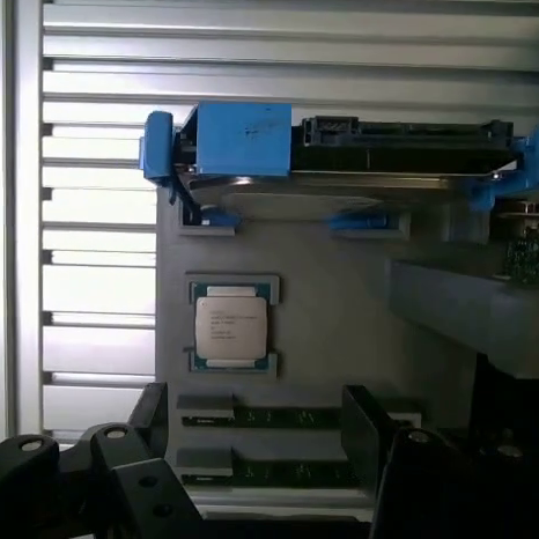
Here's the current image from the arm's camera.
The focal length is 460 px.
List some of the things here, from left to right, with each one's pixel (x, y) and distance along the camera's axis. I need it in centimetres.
- gray plastic block: [187, 405]; 27.2 cm
- gray plastic block: [205, 462]; 27.6 cm
- green circuit board: [245, 473]; 27.8 cm
- green circuit board: [259, 418]; 27.4 cm
- gray plastic block: [271, 373]; 27.7 cm
- gray plastic block: [272, 280]; 27.2 cm
- gray fixture plate: [333, 326]; 28.2 cm
- gray plastic block: [401, 230]; 24.2 cm

